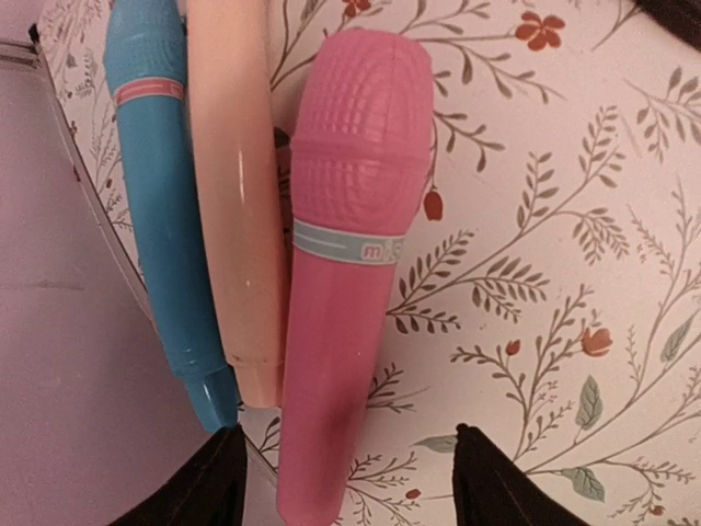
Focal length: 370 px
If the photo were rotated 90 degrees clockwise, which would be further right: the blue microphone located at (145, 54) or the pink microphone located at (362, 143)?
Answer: the blue microphone
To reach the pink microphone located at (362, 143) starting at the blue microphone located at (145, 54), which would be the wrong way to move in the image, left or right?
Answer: left
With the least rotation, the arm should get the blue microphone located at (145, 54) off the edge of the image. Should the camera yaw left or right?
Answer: right
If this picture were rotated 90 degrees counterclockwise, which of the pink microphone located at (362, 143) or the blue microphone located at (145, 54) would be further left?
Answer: the blue microphone
